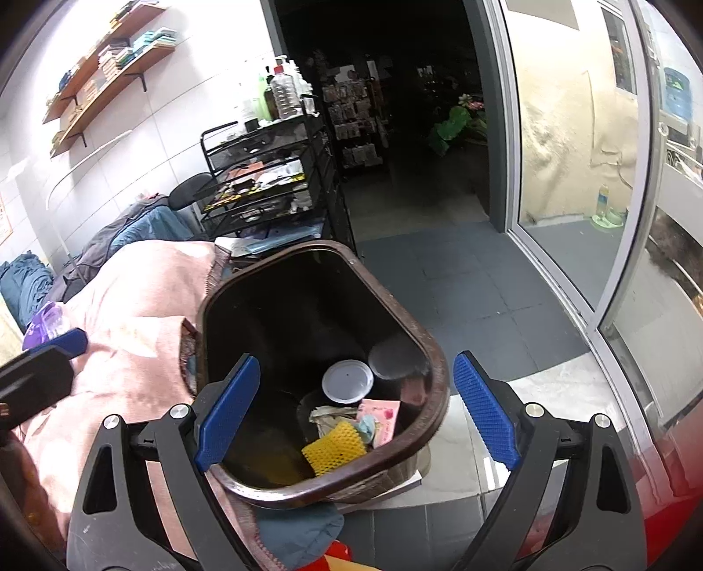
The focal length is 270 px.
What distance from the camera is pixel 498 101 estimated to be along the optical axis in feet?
3.118

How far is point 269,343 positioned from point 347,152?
2905 mm

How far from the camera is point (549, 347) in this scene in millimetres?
790

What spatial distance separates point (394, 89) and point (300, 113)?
3052 mm

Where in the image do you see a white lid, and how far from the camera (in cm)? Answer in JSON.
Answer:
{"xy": [346, 381], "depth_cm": 46.9}

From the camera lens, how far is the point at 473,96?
1.702 metres

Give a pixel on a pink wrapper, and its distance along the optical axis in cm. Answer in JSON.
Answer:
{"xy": [382, 417], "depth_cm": 36.7}

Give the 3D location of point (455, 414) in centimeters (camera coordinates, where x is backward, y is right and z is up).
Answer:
(-71.8, 30.1, -39.8)

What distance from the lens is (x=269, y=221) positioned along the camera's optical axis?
25.94 inches

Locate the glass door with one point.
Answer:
(571, 153)

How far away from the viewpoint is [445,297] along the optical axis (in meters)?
1.126

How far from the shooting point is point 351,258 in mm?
320

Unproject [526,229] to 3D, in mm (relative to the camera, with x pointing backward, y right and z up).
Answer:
(-1272, 945, 301)

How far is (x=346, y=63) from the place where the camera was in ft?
8.184

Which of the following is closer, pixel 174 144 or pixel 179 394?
pixel 179 394

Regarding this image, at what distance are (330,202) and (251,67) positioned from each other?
2.650ft

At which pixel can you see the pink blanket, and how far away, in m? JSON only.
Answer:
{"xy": [131, 307], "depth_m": 0.241}

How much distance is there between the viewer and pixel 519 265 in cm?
116.3

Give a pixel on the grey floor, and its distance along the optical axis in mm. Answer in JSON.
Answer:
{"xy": [475, 289], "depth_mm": 1119}

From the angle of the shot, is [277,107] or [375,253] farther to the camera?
[375,253]

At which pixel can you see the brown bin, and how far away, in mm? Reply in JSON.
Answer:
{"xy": [433, 374], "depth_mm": 182}

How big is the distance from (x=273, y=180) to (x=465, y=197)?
168.6 cm
